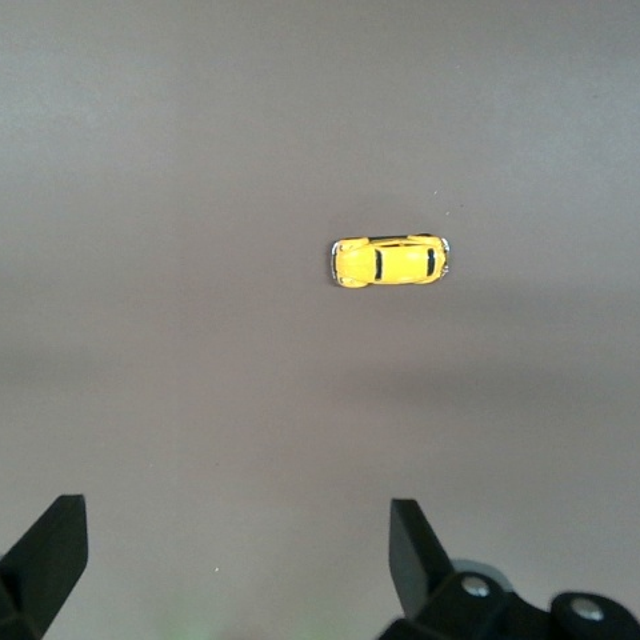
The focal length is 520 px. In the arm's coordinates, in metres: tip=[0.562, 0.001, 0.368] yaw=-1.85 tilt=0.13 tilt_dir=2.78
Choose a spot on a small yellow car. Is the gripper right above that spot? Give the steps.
Small yellow car: at (390, 259)
Spot straight below the gripper: (265, 290)
Gap right in the image ≈ 0.117 m
Gap up in the image ≈ 0.036 m
Image right, in the arm's axes = (cos(yaw), sin(yaw)) = (cos(-1.85), sin(-1.85)) = (-0.276, -0.961)
Image up, in the arm's axes = (-sin(yaw), cos(yaw)) = (0.961, -0.276)
Move = gap right × image right + gap up × image up = 0.117 × (-0.276, -0.961) + 0.036 × (0.961, -0.276) = (0.002, -0.122) m
Goal = tip + move = (0.562, 0.001) + (0.002, -0.122) = (0.564, -0.121) m
Distance to move = √(0.002² + (-0.122)²) = 0.122 m
Lined up (within 0.02 m)? 0.122 ≥ 0.02, so no
